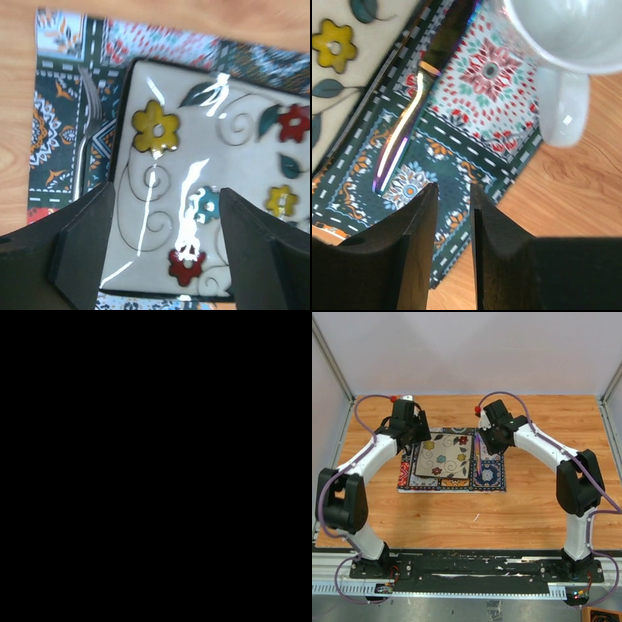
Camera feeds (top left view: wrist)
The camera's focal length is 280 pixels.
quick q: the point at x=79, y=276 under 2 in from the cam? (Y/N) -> N
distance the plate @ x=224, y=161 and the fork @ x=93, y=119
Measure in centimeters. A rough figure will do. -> They're about 13 cm apart.
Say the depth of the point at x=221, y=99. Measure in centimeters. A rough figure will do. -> Around 26 cm.
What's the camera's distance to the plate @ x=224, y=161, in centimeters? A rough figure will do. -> The depth is 27 cm.
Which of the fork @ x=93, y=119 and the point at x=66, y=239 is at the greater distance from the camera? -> That's the fork @ x=93, y=119.
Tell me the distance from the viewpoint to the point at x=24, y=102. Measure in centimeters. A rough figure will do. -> That's 24 cm.
